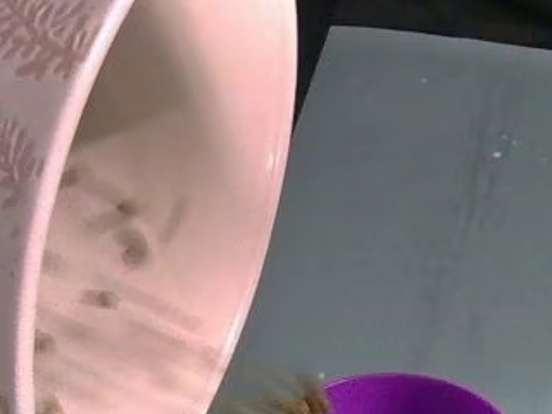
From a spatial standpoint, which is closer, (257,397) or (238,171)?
(238,171)

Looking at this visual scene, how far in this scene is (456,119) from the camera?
87.0cm

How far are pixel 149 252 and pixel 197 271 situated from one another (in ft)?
0.05

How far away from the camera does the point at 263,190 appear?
8.50 inches

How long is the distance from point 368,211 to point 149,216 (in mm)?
637

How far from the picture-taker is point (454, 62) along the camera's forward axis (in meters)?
0.91

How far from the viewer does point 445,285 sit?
2.559ft

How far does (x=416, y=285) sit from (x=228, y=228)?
0.60 meters

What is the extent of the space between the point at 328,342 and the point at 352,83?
1.159ft

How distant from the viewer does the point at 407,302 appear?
777mm

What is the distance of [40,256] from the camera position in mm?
93

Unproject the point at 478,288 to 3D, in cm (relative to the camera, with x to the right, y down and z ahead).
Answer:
(23.6, 9.6, 77.3)

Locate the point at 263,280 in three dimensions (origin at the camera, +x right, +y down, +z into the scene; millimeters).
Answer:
(-14, 87, 815)

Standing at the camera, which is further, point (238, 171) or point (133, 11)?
point (238, 171)

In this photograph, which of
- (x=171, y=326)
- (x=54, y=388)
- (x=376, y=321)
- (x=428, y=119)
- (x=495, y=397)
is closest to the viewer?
(x=54, y=388)

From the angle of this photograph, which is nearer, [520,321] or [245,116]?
[245,116]

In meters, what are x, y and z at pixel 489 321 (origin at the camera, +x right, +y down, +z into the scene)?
(0.243, 0.131, 0.756)

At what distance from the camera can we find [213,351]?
200mm

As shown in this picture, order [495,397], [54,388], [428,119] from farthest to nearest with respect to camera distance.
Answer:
[428,119]
[495,397]
[54,388]

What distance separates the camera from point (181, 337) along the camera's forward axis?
201 millimetres

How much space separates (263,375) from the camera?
76.9cm

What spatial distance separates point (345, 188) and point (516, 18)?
298mm

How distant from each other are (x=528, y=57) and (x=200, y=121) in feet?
2.63
